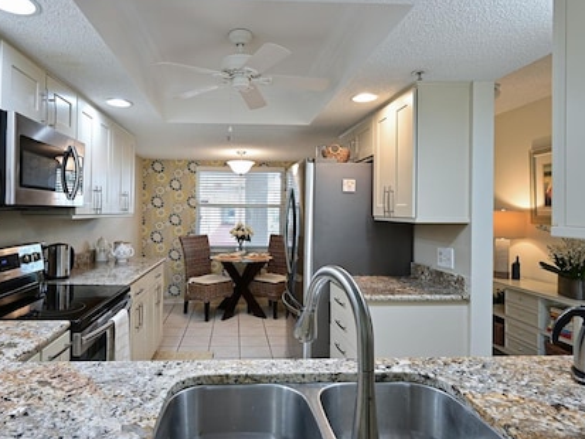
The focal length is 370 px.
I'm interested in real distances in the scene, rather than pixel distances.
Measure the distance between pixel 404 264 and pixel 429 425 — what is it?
6.73 feet

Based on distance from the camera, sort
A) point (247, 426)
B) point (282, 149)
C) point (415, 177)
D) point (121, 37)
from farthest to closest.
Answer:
point (282, 149), point (415, 177), point (121, 37), point (247, 426)

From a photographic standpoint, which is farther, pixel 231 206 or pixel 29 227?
pixel 231 206

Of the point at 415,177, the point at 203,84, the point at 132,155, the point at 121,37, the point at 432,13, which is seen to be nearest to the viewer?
the point at 432,13

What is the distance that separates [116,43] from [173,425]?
1.92 meters

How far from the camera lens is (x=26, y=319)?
1520 mm

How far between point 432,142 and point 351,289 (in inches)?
81.4

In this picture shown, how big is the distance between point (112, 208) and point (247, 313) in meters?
2.48

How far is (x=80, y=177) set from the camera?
221 centimetres

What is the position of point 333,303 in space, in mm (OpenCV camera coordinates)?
(274, 601, 2694)

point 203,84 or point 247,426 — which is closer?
point 247,426

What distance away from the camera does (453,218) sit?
2.51 meters

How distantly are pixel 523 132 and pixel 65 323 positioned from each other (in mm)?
4005

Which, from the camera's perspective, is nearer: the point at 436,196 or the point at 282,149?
the point at 436,196

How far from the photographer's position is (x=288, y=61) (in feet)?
9.18

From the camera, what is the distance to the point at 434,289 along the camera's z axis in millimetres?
2631

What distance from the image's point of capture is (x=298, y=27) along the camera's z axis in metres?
2.31

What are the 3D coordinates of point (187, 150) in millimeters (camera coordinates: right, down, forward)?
(-1445, -934, 4897)

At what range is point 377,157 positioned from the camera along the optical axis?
2981 mm

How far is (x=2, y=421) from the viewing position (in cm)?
74

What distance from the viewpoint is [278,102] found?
344 cm

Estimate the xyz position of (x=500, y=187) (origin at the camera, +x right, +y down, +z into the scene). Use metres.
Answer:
(2.00, -0.31, 3.89)

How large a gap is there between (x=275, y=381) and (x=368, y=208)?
2082mm
